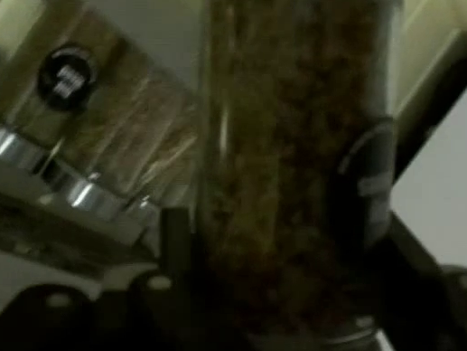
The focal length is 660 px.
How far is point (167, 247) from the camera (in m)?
0.142
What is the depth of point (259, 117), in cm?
13.6
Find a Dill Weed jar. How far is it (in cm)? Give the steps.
Pixel: (297, 133)
Edges: (201, 165), (392, 173)
Span in the image = √((392 − 201)² + (173 − 165)²) = 191 px
Real span ≈ 4.1 cm
Distance = focal length × real span / span in the image = 660 × 4.1 / 191 = 14.2 cm
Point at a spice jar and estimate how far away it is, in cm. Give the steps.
Pixel: (16, 122)
Edges: (11, 62), (79, 110)
Span in the image = √((79 − 11)² + (110 − 62)²) = 83 px
Real span ≈ 3.9 cm
Distance = focal length × real span / span in the image = 660 × 3.9 / 83 = 31.0 cm
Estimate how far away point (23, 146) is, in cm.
31.3
